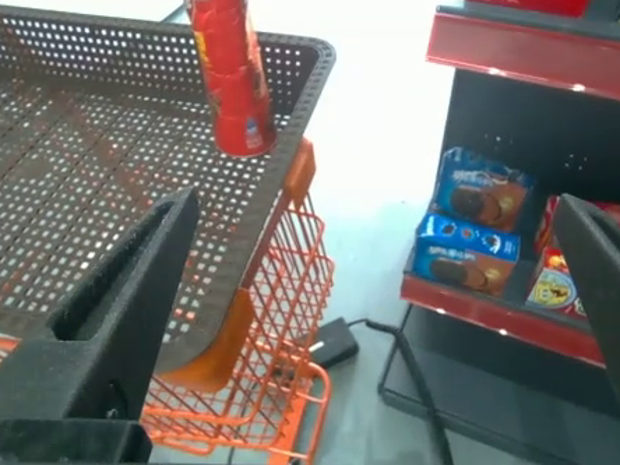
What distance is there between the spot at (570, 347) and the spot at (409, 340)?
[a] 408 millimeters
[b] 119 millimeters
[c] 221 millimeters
a
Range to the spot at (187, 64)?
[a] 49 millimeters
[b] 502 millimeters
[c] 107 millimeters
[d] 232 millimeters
b
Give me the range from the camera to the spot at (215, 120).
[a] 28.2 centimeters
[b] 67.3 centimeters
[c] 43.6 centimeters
c
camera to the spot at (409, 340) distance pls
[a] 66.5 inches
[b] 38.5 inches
b
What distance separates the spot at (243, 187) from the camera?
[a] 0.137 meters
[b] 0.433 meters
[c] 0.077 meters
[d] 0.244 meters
b
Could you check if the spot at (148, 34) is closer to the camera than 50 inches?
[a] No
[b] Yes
b
